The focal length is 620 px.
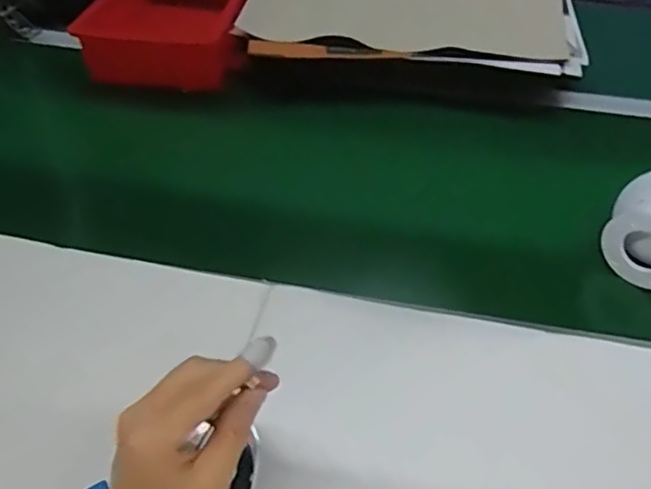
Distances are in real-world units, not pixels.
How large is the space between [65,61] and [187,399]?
0.725 metres

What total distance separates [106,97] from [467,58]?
509 millimetres

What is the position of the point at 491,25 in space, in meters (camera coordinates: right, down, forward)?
(0.288, -0.380, 1.035)

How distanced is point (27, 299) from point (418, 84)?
0.584 metres

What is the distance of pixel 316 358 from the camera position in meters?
0.578

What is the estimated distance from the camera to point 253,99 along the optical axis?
88.6 centimetres

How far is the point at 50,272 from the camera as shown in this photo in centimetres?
61.7

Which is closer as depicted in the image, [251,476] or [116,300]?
[251,476]

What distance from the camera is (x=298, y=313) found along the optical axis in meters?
0.591

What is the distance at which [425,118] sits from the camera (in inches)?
30.43

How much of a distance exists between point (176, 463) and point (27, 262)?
1.192 feet

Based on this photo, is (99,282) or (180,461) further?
(99,282)

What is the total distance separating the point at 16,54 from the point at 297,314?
64.2 cm

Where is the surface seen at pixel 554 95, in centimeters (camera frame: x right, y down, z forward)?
(34.3, -22.4, 89.8)

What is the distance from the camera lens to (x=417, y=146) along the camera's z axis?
0.741 metres

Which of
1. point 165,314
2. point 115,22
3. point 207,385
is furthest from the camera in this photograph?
point 115,22

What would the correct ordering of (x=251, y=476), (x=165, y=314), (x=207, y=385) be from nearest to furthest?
(x=207, y=385) < (x=251, y=476) < (x=165, y=314)

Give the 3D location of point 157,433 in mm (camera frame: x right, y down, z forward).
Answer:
(-88, 99, 339)

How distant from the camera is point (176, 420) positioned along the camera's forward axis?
0.341 meters

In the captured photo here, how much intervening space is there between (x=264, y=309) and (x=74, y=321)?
0.175m

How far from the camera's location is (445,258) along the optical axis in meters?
0.750

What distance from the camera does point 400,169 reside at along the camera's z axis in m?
0.722
